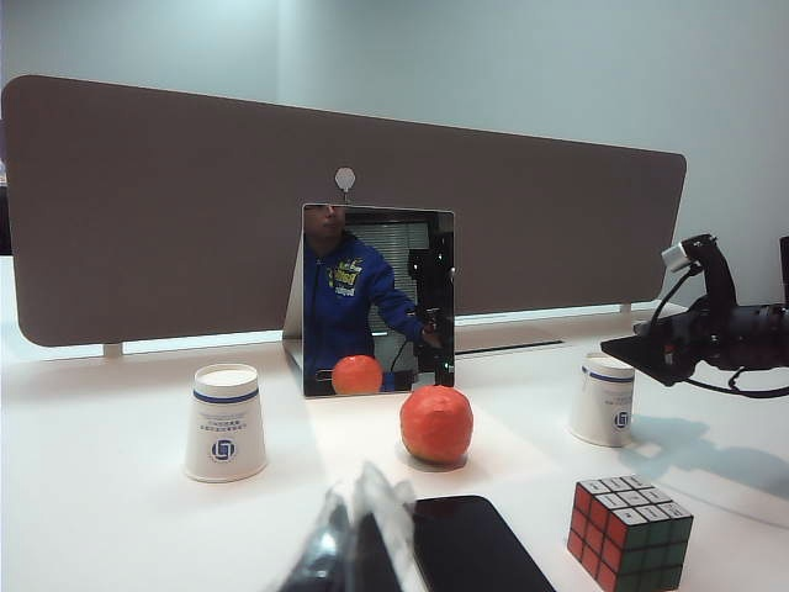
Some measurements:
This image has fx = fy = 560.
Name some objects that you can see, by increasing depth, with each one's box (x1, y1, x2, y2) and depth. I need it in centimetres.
rubik's cube: [567, 476, 693, 592]; 37.0 cm
black smartphone: [413, 496, 555, 592]; 41.5 cm
white paper cup: [185, 364, 266, 482]; 47.9 cm
red round fruit: [401, 386, 473, 464]; 51.4 cm
white paper cup: [570, 353, 635, 446]; 60.5 cm
red round fruit: [332, 355, 383, 395]; 68.2 cm
rectangular mirror: [291, 204, 454, 396]; 69.5 cm
dark brown desk divider: [2, 76, 685, 345]; 70.9 cm

